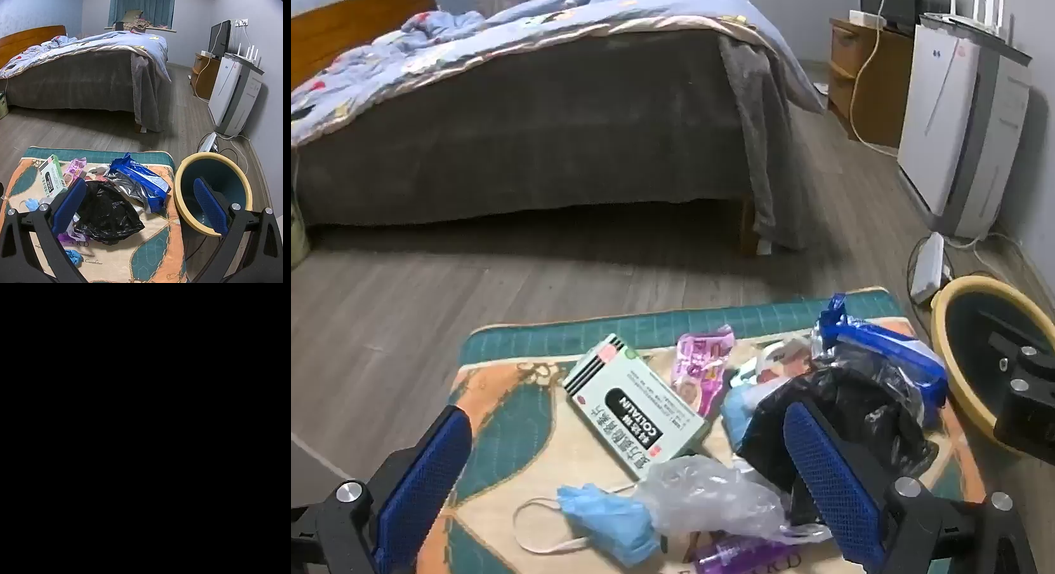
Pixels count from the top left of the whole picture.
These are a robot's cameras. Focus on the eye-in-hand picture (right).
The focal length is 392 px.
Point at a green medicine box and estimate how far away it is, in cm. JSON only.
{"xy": [636, 409], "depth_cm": 31.9}
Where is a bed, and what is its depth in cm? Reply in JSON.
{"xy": [515, 120], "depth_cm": 75.5}
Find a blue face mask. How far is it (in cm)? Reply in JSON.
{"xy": [611, 521], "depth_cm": 24.1}
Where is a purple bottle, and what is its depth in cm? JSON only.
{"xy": [734, 562], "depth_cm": 22.2}
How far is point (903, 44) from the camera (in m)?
0.967
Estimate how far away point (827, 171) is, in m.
1.130
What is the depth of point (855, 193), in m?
1.025
